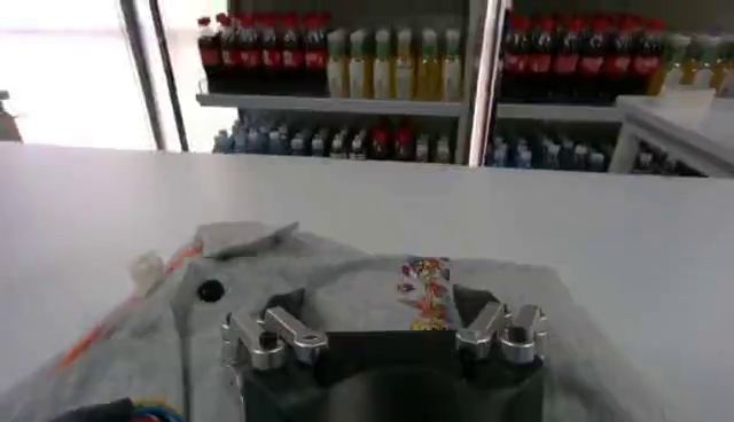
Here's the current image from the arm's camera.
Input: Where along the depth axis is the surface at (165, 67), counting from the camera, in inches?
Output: Around 45.9 inches.
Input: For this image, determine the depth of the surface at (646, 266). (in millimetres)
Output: Around 301 millimetres.
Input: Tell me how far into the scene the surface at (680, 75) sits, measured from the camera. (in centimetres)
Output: Around 106.0 centimetres.
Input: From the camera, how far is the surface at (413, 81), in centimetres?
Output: Around 117.3 centimetres.
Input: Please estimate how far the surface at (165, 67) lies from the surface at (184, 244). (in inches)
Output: Around 42.8 inches.
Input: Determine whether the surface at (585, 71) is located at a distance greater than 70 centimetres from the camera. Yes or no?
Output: Yes.
